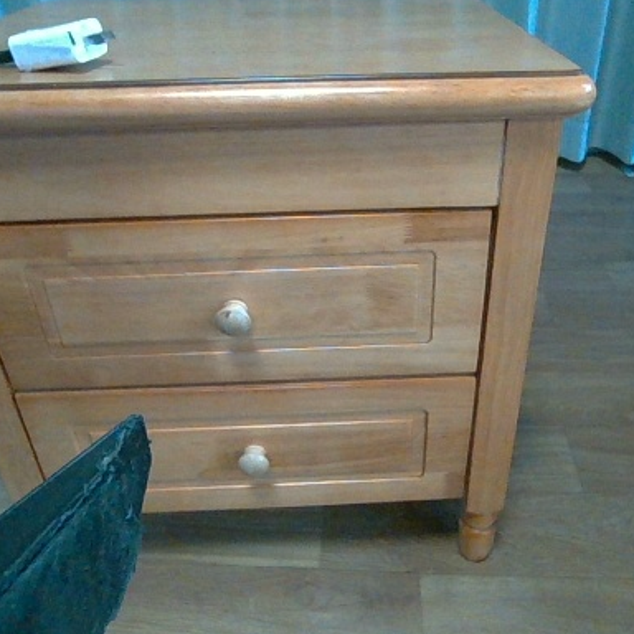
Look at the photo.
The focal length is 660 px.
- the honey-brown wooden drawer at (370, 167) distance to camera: 0.428 m.
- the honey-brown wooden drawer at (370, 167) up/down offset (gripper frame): 0.079 m down.
